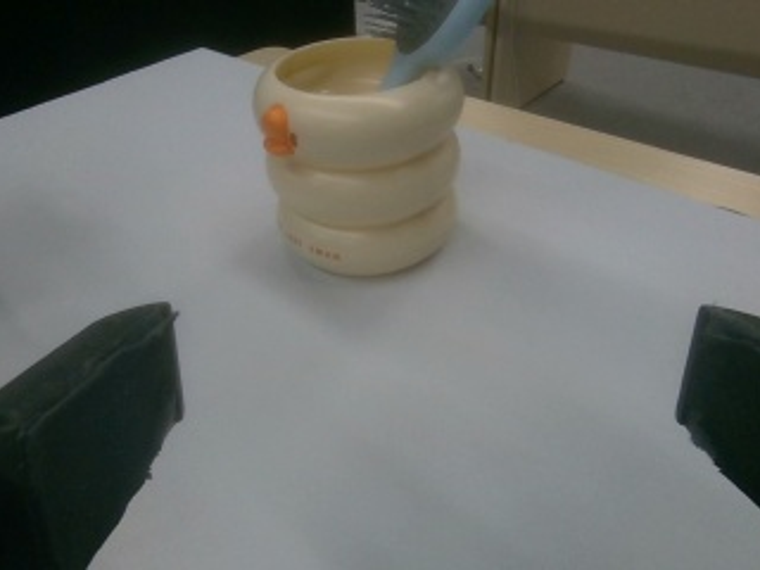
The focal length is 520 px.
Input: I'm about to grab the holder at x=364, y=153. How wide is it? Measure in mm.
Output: 95
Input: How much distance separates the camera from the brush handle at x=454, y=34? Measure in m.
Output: 0.219
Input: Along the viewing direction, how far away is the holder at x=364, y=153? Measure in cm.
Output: 23.0
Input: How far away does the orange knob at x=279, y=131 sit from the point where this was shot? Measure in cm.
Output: 22.9
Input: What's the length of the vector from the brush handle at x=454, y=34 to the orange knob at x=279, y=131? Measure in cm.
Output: 8.6
